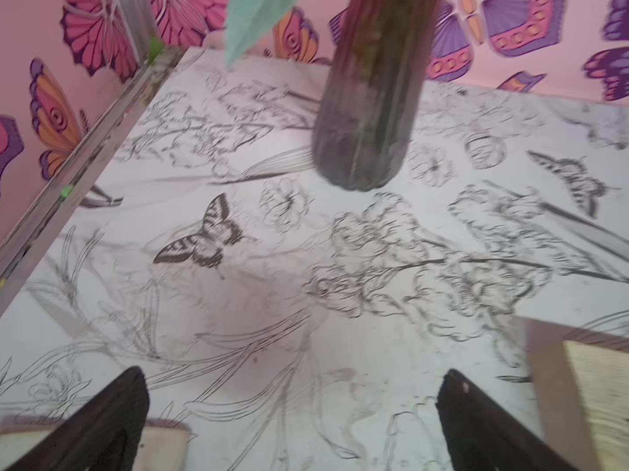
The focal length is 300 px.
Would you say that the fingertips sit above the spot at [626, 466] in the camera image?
yes
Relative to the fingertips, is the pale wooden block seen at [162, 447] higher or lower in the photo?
lower
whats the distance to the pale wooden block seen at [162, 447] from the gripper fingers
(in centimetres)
15.2
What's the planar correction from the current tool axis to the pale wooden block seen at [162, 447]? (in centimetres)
left 8.3, then down 11.9
